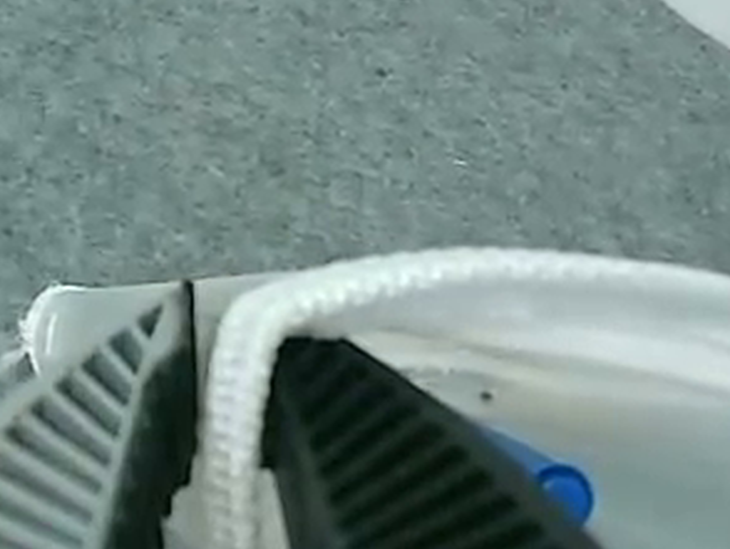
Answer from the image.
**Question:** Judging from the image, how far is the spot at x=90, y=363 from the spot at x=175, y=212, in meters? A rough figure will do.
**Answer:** roughly 0.22m

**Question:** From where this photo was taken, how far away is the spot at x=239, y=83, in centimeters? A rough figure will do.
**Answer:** 36cm, roughly.

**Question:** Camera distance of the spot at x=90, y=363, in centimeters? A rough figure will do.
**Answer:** It's 12cm away.

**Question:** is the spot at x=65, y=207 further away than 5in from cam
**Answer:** Yes.

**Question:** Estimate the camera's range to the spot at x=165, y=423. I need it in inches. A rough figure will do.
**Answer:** About 5in from the camera.

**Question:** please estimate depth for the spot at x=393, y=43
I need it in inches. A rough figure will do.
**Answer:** The spot at x=393, y=43 sits about 15in away.

